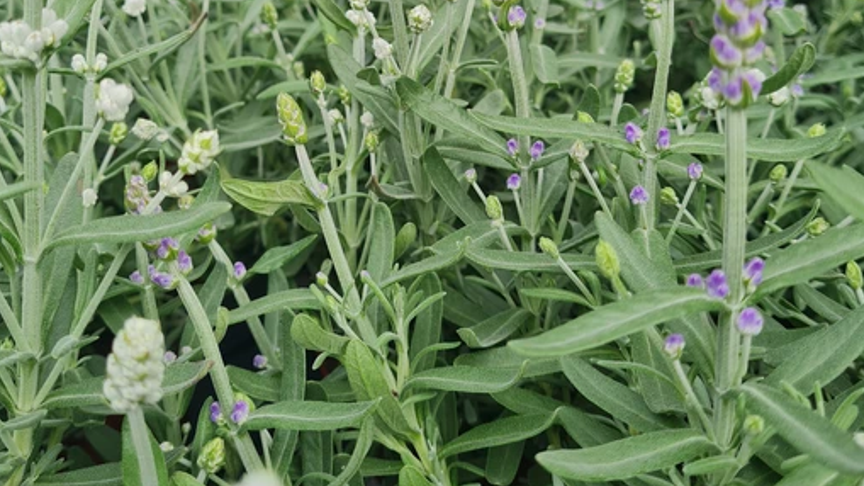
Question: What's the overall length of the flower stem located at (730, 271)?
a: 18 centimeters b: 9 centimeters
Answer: b: 9 centimeters

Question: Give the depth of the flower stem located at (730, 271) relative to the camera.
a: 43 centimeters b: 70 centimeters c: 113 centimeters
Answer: a: 43 centimeters

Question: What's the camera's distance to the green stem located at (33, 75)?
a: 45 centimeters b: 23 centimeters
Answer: a: 45 centimeters

